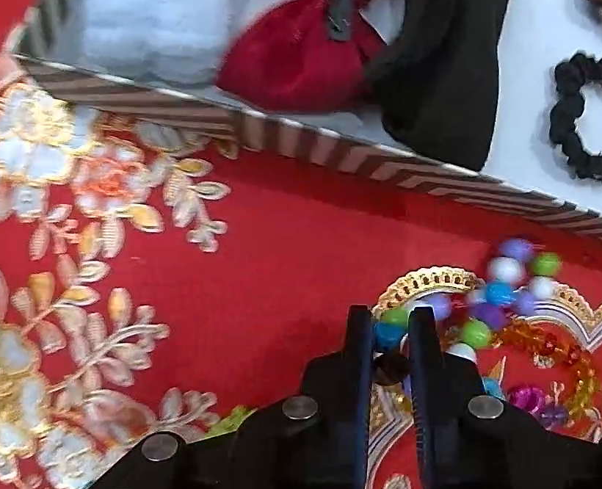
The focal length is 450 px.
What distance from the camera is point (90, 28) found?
0.116 metres

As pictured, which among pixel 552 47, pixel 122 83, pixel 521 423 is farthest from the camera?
pixel 552 47

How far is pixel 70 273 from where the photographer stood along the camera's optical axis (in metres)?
0.146

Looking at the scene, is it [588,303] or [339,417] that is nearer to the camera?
[339,417]

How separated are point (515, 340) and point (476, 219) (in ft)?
0.159

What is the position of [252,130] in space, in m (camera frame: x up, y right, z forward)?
(0.032, -0.014, 0.128)

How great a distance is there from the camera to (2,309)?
142mm

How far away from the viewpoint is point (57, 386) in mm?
142

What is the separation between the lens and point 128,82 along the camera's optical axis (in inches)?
4.51

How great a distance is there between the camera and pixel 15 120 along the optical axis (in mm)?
149

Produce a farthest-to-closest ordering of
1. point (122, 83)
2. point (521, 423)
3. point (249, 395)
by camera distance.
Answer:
point (249, 395) → point (122, 83) → point (521, 423)

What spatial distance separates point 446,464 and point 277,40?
0.420ft

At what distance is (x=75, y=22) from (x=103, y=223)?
0.074m

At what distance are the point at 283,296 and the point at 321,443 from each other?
80 mm

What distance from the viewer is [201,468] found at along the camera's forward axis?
0.069 meters

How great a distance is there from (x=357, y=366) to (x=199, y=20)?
0.348 feet

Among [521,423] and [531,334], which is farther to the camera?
[531,334]

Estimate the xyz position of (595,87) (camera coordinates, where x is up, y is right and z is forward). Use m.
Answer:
(0.072, 0.133, 0.166)

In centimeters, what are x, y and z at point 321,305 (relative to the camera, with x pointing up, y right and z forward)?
(-2.0, 0.7, 15.1)

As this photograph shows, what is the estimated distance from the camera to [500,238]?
15.7cm

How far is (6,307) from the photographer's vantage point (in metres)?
0.143

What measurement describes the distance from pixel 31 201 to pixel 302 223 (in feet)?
0.337

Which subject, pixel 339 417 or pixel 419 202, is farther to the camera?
pixel 419 202
